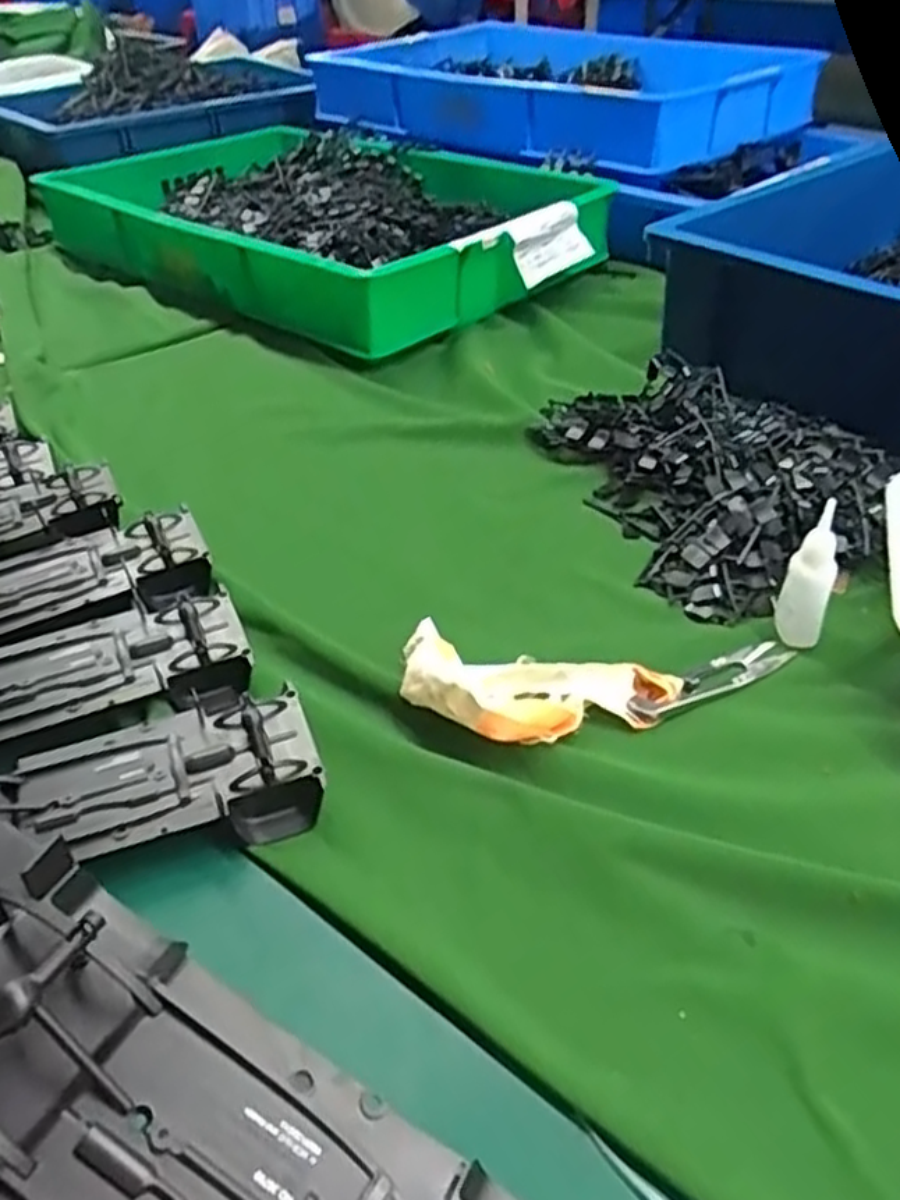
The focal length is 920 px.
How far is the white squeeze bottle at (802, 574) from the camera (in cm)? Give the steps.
Opposite edges: (831, 497), (788, 648)
Actual size ≈ 8.4 cm
Size in the image = √((831 − 788)² + (648 − 497)²) = 157 px
Distance from the camera = focal length × actual size / size in the image = 920 × 8.4 / 157 = 49.2 cm
